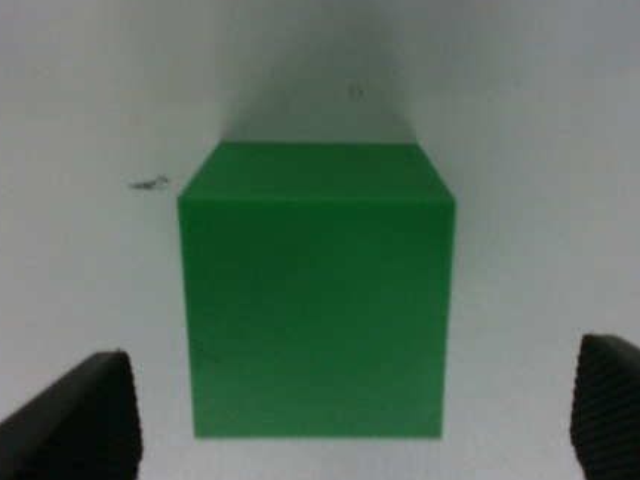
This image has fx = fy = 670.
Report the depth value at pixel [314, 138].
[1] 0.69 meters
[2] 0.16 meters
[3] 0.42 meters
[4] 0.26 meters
[2]
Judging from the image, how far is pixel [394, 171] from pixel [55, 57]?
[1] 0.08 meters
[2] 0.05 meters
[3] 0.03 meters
[1]
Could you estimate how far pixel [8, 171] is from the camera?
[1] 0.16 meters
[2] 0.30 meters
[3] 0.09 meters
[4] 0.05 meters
[1]
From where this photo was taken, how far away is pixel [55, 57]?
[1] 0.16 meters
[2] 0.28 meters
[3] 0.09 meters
[1]
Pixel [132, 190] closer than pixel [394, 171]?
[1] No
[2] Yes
[1]
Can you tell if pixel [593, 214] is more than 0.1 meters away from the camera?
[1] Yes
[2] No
[1]
